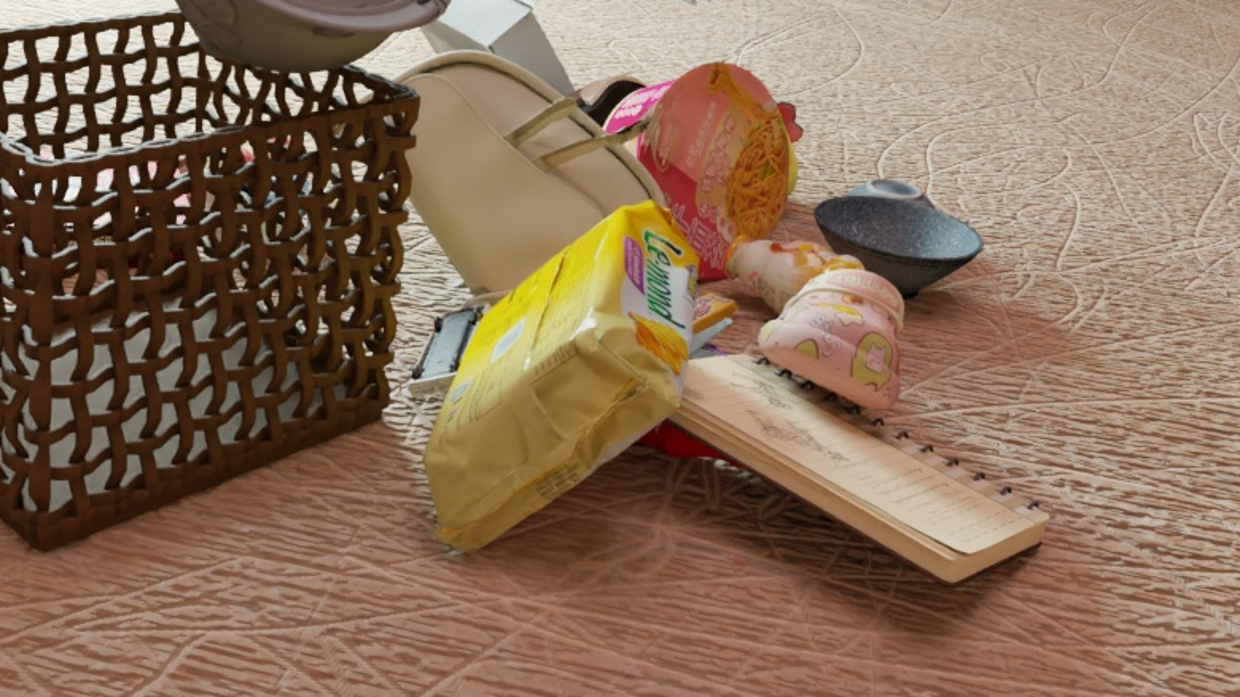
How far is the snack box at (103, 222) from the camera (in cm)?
113.6
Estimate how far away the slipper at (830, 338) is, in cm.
97.0
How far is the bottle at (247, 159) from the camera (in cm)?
124.4
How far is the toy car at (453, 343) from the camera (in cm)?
96.9
